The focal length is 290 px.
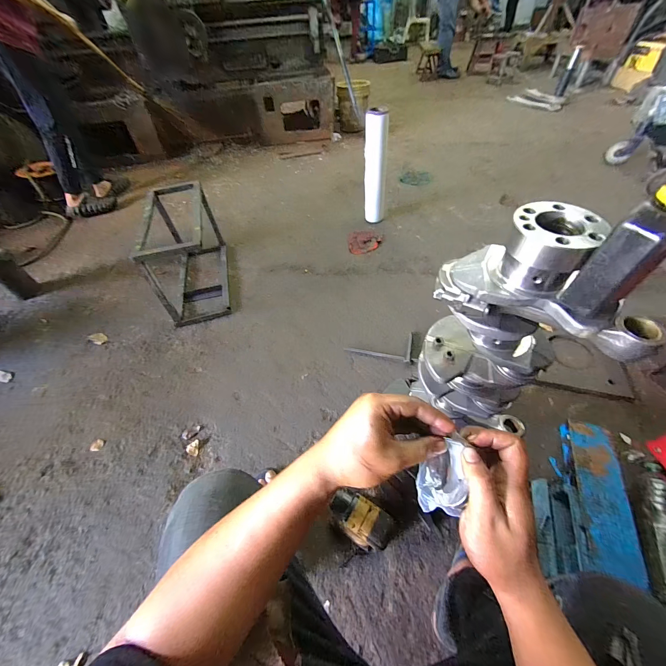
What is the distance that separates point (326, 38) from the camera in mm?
2051

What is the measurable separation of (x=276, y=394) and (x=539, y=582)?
0.831m

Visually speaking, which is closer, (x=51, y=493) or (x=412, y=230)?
(x=51, y=493)

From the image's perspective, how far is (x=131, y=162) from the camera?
2174 millimetres

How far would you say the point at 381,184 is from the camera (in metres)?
1.458

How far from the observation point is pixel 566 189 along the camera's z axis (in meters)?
1.700

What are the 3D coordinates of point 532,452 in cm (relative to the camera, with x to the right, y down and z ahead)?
(61.2, 36.7, 87.7)

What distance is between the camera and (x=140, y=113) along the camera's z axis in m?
2.073

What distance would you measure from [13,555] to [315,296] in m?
1.165

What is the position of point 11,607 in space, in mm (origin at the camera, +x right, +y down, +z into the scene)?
(-736, 629, 653)

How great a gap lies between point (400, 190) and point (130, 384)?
180.5 centimetres

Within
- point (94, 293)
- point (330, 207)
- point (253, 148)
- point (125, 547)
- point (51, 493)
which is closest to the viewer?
point (125, 547)

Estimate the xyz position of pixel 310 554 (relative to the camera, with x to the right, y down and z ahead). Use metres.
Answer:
(-0.055, 0.538, 0.693)

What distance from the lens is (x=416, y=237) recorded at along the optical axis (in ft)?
5.009

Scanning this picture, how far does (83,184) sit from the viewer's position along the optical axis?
182.6cm

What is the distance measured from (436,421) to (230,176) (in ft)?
7.756

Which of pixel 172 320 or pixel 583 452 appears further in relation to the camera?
pixel 172 320

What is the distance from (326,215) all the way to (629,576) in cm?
177.9

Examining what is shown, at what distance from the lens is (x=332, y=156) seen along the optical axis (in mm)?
2235

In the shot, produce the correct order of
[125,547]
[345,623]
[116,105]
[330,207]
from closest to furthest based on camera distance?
[345,623] → [125,547] → [330,207] → [116,105]

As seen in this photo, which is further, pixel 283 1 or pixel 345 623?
pixel 283 1

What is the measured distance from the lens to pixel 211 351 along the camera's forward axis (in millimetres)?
1109

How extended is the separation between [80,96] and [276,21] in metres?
1.381
